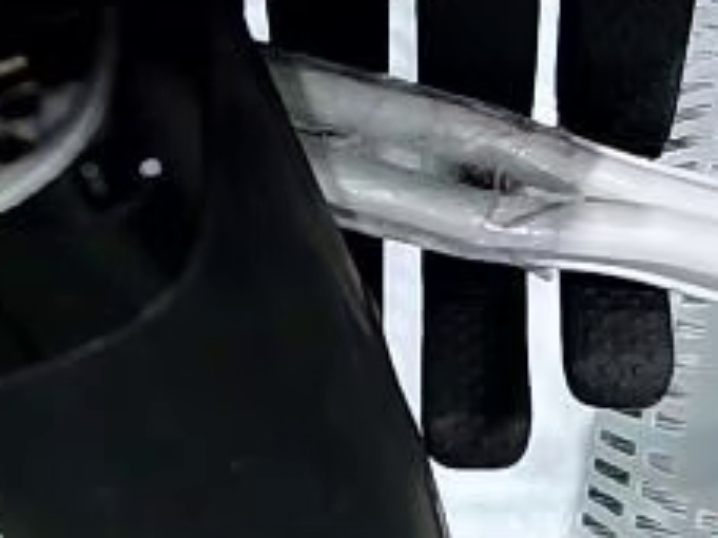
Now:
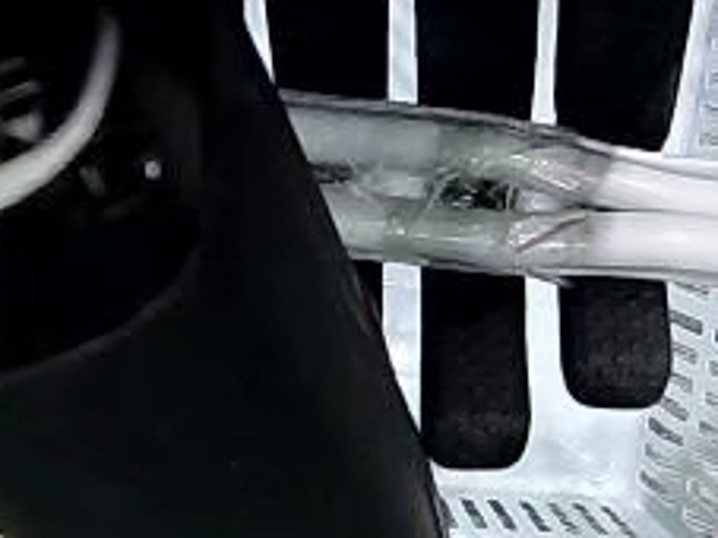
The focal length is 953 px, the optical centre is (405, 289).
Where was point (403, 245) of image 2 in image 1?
moved
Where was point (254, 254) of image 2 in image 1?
on the gripper
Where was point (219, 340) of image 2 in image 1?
on the gripper
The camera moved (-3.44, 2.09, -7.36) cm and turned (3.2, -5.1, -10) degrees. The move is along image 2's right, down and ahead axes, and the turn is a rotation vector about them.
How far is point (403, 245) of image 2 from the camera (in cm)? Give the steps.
In image 1: it moved, so can't triangulate
Estimated depth: about 10.1 cm
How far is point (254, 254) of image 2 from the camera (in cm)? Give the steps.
In image 1: it moves with the camera, so can't triangulate
Estimated depth: about 6.1 cm
